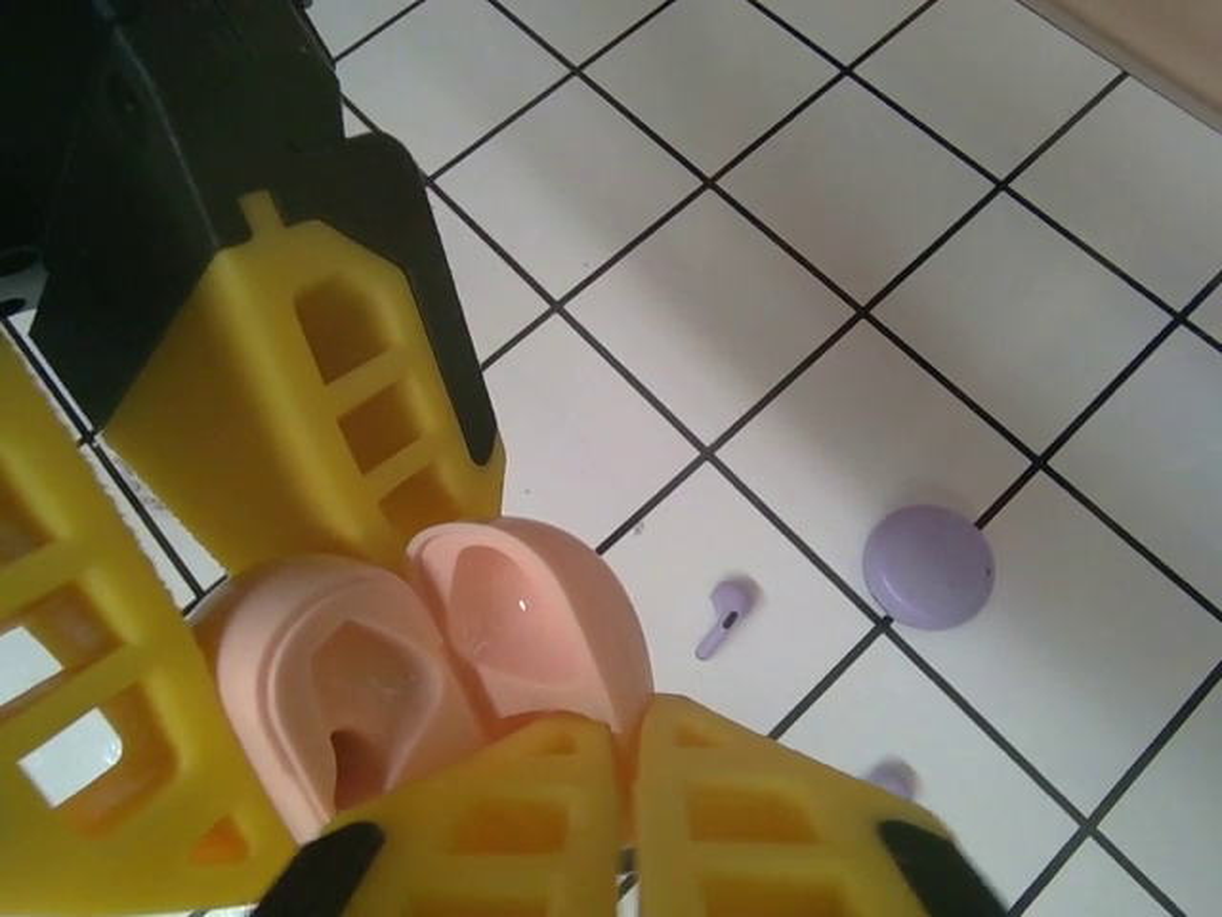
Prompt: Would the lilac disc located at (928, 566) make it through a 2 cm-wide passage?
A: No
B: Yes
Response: A: No

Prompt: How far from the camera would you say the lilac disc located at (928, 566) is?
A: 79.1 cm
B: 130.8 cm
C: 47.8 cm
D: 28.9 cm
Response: D: 28.9 cm

